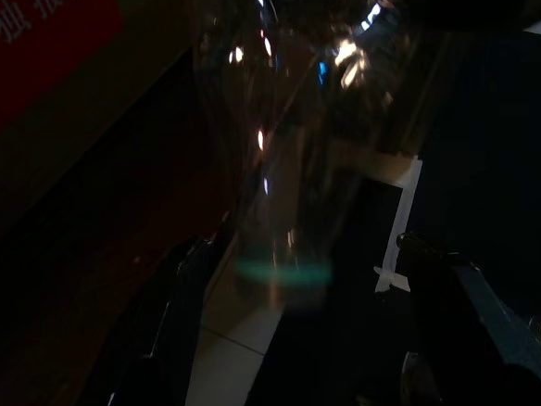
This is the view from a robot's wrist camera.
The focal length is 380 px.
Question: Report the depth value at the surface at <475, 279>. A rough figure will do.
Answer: 0.08 meters

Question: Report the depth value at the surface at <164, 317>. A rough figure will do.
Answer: 0.07 meters

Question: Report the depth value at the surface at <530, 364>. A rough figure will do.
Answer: 0.06 meters

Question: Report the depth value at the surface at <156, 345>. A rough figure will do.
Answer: 0.07 meters

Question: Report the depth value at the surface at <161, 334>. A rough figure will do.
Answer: 0.07 meters

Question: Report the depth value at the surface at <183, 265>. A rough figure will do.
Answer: 0.09 meters

